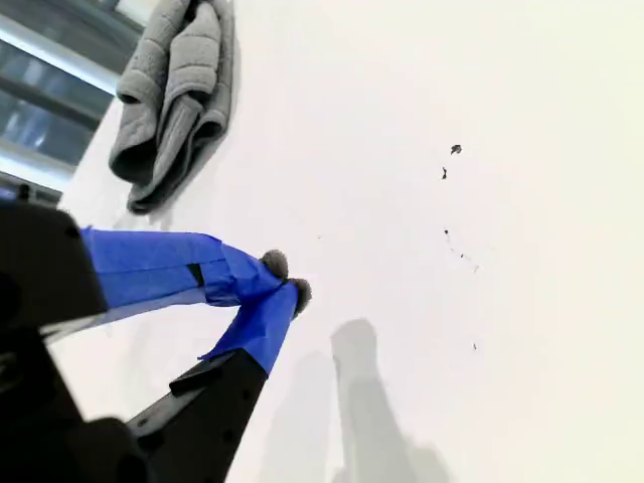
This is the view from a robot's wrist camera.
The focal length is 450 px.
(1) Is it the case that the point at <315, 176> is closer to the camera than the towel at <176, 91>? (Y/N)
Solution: Y.
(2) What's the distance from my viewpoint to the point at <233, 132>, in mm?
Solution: Around 291 mm.
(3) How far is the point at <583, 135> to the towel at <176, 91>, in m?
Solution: Around 0.251 m.
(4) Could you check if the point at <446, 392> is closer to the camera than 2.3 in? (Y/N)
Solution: N.
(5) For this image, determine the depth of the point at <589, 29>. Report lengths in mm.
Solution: Around 127 mm.
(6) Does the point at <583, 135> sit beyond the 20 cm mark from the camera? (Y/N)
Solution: N.
